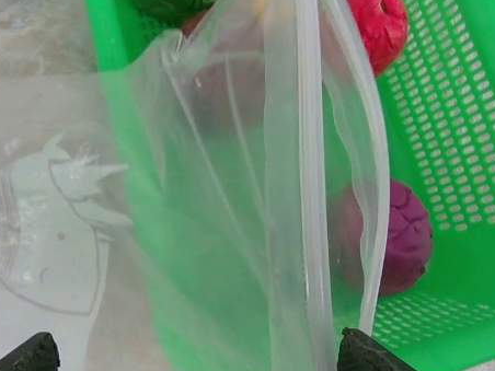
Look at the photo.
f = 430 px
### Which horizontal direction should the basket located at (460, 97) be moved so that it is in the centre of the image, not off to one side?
left

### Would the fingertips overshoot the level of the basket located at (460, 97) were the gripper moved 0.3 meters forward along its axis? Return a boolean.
true

